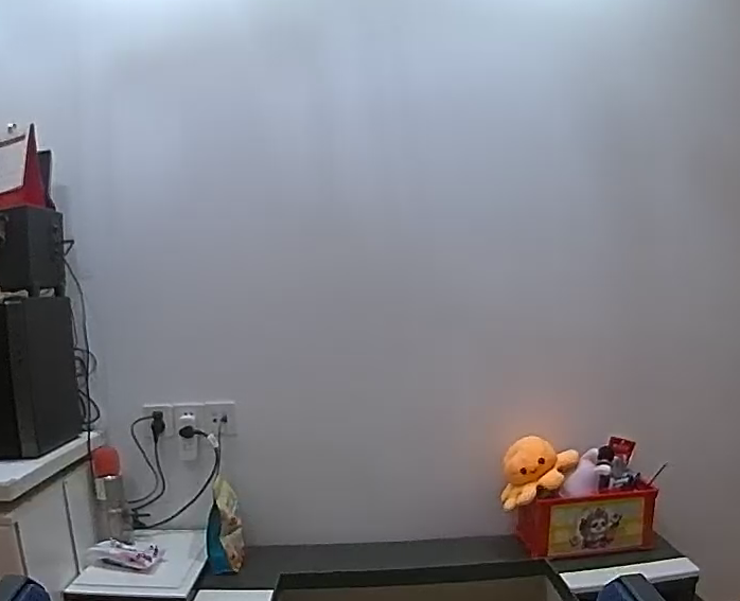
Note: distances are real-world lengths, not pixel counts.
What distance separates pixel <4, 211> from pixel <575, 48>? Roughly is fine. -> 1.5 m
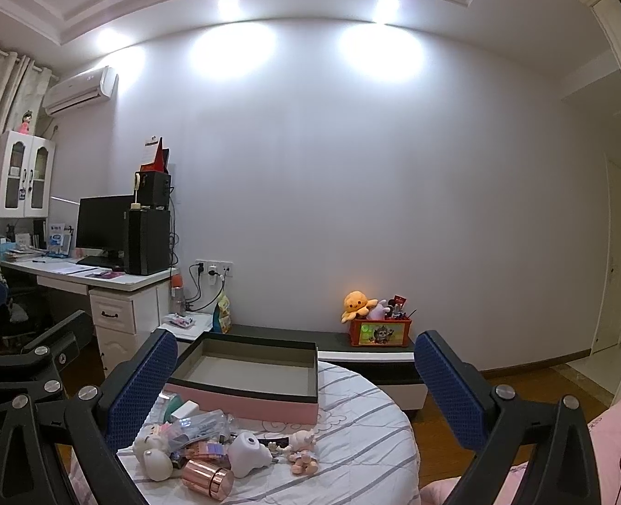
What distance separates pixel <467, 160> from pixel <348, 118>? Roughly is fine. -> 0.8 m
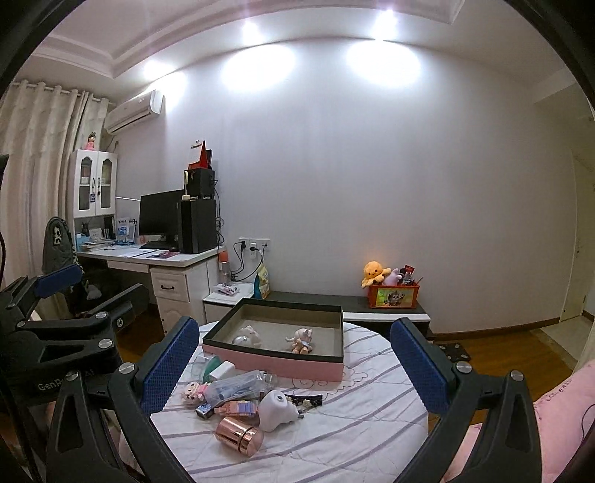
What distance separates pixel <408, 408> from pixel <186, 267>? Roughly is fine. -> 1.3 m
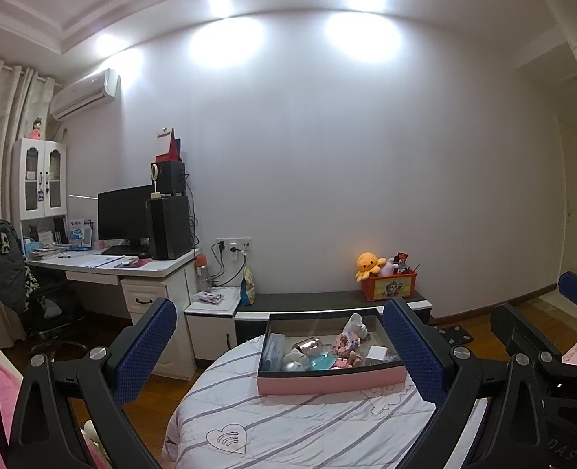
What distance separates pixel <415, 141> from pixel <378, 72>? Roughly is fine. -> 0.6 m
